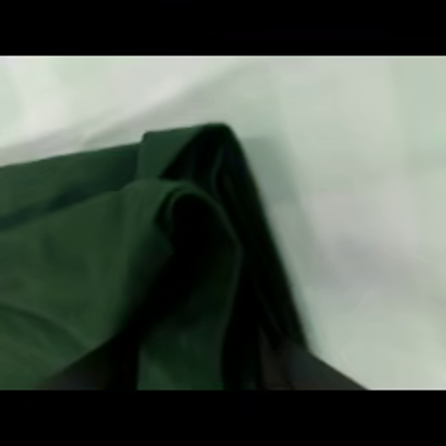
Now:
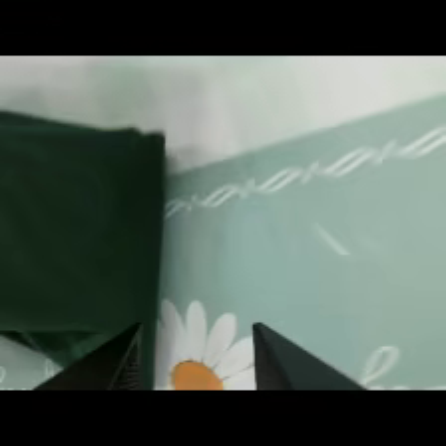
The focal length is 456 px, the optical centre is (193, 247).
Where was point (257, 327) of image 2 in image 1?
on the gripper
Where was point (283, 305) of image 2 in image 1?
out of view
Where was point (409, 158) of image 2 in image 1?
out of view
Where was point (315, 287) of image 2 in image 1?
out of view
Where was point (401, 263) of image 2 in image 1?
out of view
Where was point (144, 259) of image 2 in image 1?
out of view
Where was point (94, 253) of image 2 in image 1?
out of view
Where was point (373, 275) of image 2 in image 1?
out of view
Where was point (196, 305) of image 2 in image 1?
out of view
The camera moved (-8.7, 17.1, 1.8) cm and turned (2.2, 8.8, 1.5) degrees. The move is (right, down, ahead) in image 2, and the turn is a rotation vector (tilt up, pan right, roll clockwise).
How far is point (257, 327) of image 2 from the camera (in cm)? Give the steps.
Same point in image 1: it moves with the camera, so can't triangulate
Depth ≈ 18.9 cm
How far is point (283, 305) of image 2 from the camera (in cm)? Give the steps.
Same point in image 1: out of view, so can't triangulate
Depth ≈ 25.1 cm
